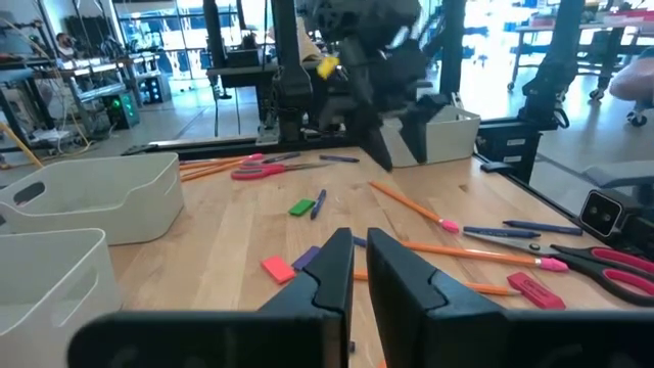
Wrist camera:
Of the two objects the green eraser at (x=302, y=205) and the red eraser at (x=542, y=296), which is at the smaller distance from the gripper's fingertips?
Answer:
red eraser
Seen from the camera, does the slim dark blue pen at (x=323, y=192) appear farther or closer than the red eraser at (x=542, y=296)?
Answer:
farther
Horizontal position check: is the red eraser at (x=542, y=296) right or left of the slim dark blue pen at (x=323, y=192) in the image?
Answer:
right
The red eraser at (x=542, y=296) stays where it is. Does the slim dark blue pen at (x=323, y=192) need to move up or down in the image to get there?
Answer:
down
